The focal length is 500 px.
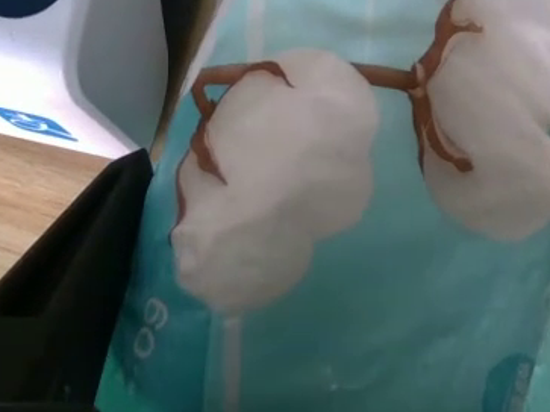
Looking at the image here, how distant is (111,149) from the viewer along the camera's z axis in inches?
4.86

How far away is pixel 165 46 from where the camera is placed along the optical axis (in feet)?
0.41

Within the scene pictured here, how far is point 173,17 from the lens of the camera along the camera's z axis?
0.428 feet

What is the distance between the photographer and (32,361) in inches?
2.80

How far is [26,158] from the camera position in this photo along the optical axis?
0.429 feet

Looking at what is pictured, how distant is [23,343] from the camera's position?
7.3 cm

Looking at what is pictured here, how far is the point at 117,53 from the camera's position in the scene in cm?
10.0
